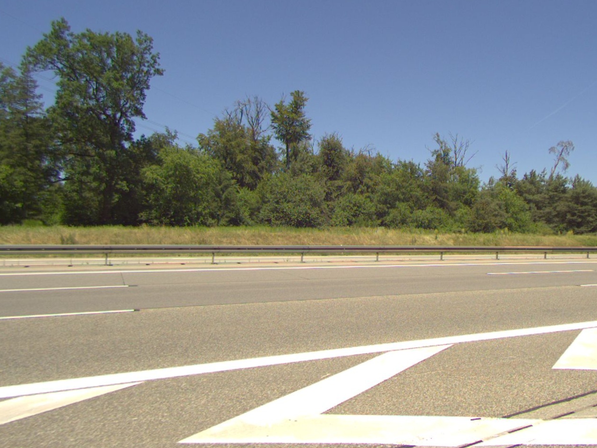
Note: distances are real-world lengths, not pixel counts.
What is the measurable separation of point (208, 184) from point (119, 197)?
11344mm

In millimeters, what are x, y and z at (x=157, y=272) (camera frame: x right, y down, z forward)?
(-4200, 1403, 14504)

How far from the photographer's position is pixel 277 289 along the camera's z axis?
34.9 feet

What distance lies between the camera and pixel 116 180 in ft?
197

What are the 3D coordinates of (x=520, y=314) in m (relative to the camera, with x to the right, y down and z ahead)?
(3.83, 1.49, 7.70)

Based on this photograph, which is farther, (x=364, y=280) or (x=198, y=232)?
(x=198, y=232)

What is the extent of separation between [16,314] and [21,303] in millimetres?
1317

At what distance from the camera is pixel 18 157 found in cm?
5451

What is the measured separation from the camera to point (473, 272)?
48.0ft

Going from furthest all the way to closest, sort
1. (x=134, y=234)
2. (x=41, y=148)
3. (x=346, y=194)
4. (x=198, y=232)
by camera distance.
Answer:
(x=346, y=194)
(x=41, y=148)
(x=198, y=232)
(x=134, y=234)

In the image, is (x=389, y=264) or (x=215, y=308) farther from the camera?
(x=389, y=264)

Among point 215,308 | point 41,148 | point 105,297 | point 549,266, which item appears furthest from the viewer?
point 41,148

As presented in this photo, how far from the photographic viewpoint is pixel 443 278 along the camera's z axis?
12.8 m

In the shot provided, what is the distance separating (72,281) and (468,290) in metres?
9.95

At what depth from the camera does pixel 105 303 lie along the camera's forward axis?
29.4 ft

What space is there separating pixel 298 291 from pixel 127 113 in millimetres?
59173

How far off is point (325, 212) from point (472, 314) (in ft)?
210

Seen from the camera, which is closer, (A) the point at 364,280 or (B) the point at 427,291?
(B) the point at 427,291

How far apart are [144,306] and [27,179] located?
5622 cm

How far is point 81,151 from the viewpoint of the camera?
64303 millimetres

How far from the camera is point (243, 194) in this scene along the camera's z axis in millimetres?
69866

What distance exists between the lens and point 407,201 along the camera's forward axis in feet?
255

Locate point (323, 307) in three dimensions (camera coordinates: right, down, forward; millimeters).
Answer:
(461, 1445, 8394)
